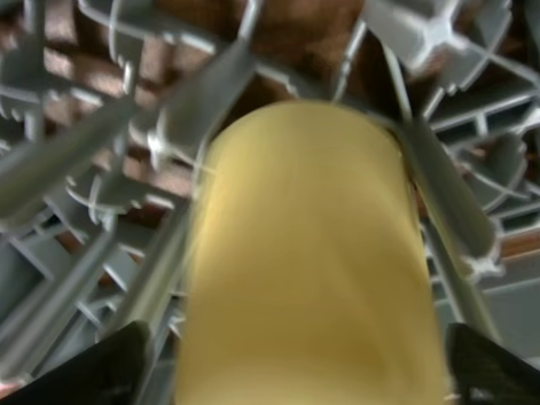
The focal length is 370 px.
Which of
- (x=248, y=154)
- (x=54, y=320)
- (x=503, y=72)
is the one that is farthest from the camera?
(x=54, y=320)

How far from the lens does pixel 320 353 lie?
2.90 inches

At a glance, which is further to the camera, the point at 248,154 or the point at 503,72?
the point at 503,72

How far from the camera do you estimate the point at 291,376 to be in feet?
0.237

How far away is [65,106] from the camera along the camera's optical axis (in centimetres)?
16.7

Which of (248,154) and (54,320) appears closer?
(248,154)

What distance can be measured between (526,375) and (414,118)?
0.346 feet

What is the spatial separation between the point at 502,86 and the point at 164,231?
148 millimetres

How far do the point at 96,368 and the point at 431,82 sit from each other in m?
0.143

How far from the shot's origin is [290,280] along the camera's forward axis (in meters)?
0.082

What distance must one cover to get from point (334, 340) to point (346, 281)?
13mm

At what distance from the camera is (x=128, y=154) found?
0.175 m

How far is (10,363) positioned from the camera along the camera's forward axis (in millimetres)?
141

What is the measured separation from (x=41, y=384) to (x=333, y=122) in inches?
3.63

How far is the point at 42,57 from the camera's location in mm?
152

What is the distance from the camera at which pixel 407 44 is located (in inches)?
2.54

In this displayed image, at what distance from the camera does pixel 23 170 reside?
0.099 m

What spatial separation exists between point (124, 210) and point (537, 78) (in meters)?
0.172

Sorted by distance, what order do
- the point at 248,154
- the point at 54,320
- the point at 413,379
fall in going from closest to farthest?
the point at 413,379, the point at 248,154, the point at 54,320

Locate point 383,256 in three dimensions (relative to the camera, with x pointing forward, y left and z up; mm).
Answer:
(88, -27, -13)

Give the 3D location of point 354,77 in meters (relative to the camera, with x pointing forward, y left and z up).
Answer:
(0.147, -0.034, 0.050)

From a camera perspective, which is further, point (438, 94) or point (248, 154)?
point (438, 94)

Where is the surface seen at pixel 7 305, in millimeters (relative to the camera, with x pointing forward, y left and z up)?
(201, 135, -53)
